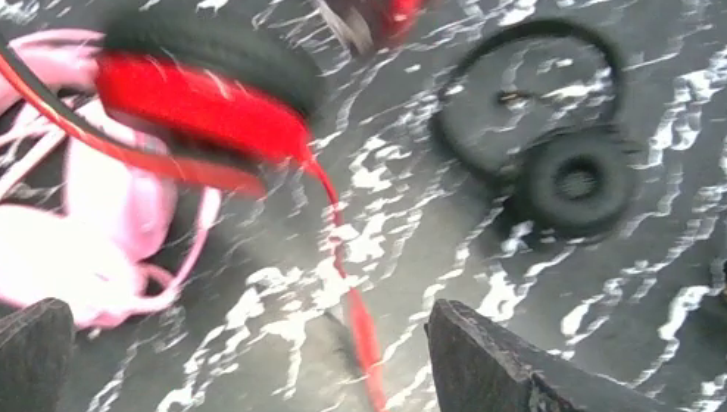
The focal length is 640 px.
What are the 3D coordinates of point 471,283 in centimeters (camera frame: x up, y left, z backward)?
(-5.7, -7.7, -47.6)

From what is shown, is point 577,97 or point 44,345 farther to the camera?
point 577,97

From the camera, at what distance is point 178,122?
210 mm

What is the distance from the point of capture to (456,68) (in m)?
0.531

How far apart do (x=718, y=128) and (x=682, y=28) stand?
0.092 meters

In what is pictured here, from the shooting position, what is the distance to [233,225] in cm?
45.9

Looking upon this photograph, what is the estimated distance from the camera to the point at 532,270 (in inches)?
19.21

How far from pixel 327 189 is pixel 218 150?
261mm

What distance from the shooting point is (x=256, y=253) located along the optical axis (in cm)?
45.5

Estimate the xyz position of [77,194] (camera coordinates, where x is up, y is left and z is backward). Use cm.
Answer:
(0.7, 16.3, -34.7)

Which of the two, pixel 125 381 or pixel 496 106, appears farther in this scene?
pixel 496 106

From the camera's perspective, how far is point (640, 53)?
22.25 inches

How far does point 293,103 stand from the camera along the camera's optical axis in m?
0.222

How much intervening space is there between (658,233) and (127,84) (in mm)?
434

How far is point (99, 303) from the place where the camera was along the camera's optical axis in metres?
0.349

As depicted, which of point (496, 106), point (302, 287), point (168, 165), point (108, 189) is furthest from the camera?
point (496, 106)

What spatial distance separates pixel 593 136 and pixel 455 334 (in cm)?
35.1

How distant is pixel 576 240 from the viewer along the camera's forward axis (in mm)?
501

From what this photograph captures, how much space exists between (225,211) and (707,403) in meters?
0.371

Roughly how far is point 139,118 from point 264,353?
0.845ft

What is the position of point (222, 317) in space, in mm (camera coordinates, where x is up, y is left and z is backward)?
(-78, 99, -437)

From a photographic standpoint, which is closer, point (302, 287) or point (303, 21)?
point (302, 287)

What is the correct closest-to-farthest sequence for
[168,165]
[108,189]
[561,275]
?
1. [168,165]
2. [108,189]
3. [561,275]
